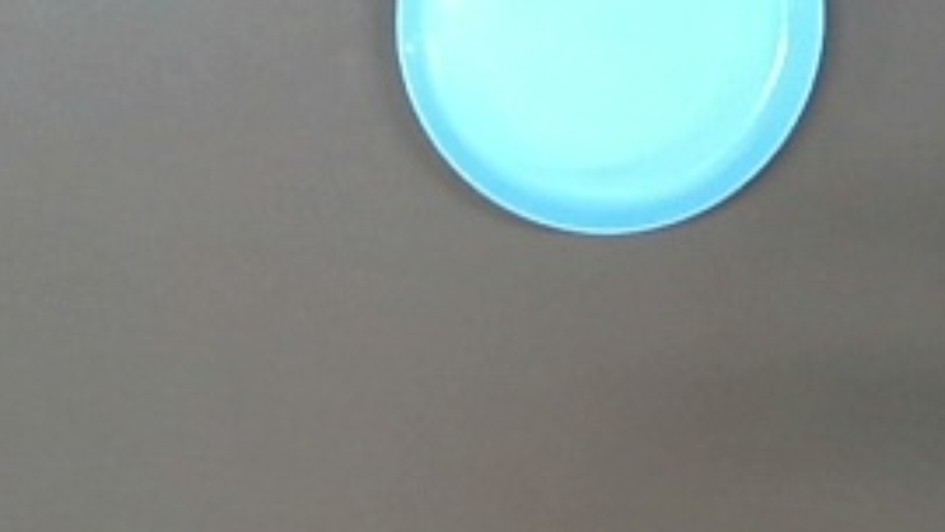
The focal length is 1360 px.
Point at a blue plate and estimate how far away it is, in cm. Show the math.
Position in the image: (614, 5)
Endpoints: (397, 19), (824, 19)
Apparent size = 824 - 397 = 427 px
Real size: about 18.6 cm
Distance = focal length * real size / apparent size = 1360 * 18.6 / 427 = 59.2 cm
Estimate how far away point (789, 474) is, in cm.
63.5
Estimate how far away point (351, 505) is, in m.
0.652
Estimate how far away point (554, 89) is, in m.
0.611
